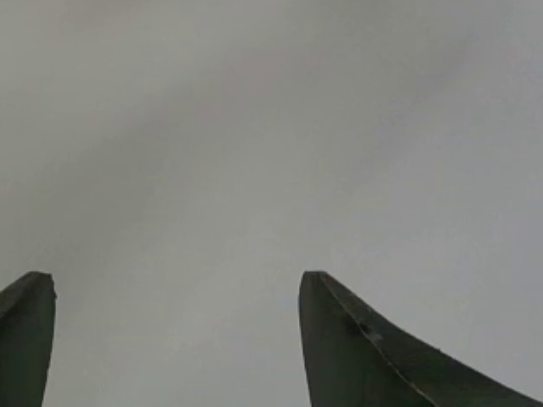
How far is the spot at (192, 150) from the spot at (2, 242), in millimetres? They're about 118 mm apart.
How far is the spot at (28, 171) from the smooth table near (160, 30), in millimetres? They're about 124 mm apart.
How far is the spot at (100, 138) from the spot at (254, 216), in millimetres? They're about 97 mm apart.
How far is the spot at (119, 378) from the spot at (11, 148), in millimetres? They're about 133 mm apart.
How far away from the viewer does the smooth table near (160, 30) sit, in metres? 0.411 m from the camera.
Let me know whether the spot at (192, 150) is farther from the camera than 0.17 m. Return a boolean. true
